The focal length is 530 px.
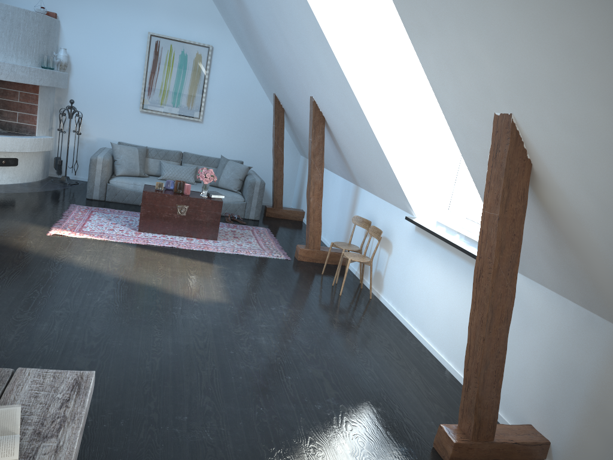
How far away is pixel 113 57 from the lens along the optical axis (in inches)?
316

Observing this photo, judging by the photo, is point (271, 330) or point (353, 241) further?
point (353, 241)

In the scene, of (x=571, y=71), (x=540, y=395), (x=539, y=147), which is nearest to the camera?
(x=571, y=71)

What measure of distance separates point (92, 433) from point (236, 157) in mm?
6647

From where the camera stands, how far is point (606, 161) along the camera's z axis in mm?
2035

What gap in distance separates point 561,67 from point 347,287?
3866 mm

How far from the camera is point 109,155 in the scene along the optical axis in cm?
745

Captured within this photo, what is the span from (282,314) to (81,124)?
5.41 metres

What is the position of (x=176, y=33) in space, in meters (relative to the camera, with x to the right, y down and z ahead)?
(-1.99, -3.01, 8.16)

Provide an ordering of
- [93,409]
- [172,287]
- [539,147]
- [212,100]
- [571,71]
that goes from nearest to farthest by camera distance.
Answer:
[571,71] → [539,147] → [93,409] → [172,287] → [212,100]

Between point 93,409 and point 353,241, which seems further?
point 353,241

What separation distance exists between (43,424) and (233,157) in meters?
7.66

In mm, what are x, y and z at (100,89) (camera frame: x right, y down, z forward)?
(-3137, -2142, 8099)

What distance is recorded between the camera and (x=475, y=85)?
2.59 metres

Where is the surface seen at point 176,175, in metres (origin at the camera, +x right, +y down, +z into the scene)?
(-1.92, -0.81, 7.81)

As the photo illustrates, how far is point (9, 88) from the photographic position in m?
7.30

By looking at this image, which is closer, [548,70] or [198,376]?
[548,70]

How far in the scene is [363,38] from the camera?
4.31m

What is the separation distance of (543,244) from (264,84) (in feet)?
20.3

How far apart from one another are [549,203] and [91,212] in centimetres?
557

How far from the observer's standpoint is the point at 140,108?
8266 millimetres

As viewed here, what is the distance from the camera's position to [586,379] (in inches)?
111

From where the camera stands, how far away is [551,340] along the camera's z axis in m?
3.09
